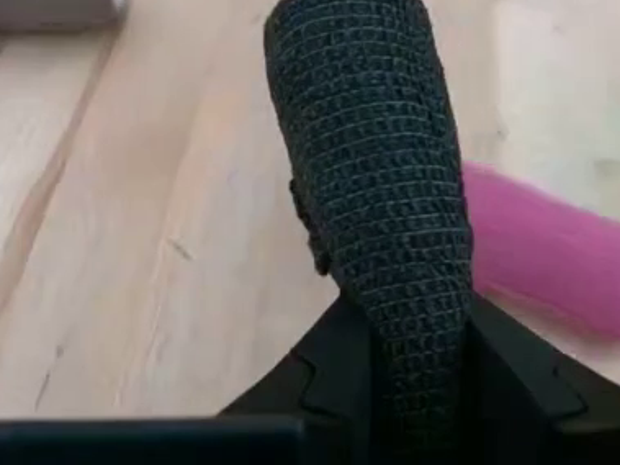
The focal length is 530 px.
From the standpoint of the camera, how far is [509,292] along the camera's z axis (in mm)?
197

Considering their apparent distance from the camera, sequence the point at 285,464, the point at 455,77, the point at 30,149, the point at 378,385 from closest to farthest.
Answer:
the point at 285,464, the point at 378,385, the point at 30,149, the point at 455,77

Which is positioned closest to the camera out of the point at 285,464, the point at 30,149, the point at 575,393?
the point at 285,464

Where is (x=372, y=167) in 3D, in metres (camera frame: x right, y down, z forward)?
(0.011, -0.011, 0.092)

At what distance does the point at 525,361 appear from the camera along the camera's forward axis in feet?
0.233

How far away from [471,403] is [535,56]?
24.3 cm

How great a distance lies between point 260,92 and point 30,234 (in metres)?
0.115

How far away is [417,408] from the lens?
0.281ft

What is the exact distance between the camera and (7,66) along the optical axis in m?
0.253

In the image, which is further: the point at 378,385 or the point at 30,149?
the point at 30,149

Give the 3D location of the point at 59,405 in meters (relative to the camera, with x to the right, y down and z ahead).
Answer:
(-0.085, 0.059, 0.192)

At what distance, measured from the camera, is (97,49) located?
0.259 metres

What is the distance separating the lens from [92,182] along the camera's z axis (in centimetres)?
22.9

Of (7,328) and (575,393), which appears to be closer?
(575,393)

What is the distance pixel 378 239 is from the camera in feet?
0.295

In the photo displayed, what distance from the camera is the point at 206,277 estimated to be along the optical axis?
21.3 centimetres

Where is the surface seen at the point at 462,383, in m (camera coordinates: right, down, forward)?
(0.025, 0.025, 0.086)

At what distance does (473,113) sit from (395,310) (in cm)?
19.2

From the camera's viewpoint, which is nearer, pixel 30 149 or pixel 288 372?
pixel 288 372

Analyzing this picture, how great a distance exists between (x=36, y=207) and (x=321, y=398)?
19.6cm

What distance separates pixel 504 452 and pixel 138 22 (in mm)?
264

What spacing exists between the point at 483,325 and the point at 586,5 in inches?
11.18

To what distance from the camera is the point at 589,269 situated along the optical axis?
183 millimetres
